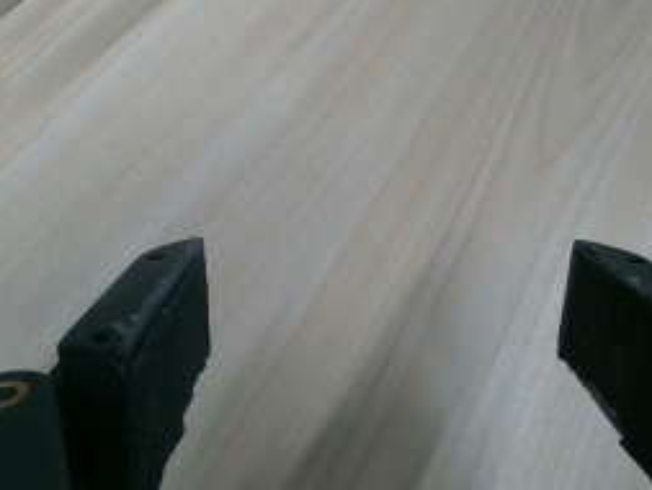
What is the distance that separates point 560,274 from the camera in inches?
5.91

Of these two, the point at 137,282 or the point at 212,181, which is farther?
the point at 212,181

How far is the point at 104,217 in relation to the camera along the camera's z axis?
5.47 inches

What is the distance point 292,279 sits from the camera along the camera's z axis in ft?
0.457

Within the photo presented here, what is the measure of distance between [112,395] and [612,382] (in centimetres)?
7.1

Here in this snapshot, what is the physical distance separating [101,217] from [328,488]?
8.3cm

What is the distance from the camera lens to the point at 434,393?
0.133m

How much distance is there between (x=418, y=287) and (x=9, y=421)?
0.101 metres

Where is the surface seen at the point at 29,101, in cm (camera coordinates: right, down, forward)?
(-7.9, -3.8, 14.9)

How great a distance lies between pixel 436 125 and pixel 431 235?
37 mm

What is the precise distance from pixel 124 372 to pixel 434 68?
14.0 centimetres

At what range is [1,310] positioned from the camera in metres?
0.127

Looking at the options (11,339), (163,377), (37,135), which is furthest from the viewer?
(37,135)

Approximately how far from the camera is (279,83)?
6.42 inches

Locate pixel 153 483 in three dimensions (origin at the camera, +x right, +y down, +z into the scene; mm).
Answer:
(-23, 31, 74)

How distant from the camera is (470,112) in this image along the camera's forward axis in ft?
0.553

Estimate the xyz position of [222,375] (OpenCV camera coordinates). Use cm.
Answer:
(-2.3, 3.0, 12.8)

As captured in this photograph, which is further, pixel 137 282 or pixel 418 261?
pixel 418 261

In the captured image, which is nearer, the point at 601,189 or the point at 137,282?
the point at 137,282

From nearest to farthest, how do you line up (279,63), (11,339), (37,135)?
(11,339) → (37,135) → (279,63)

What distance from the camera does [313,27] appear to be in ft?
0.569

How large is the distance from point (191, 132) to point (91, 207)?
3.3 centimetres

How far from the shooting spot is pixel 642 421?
0.252 feet
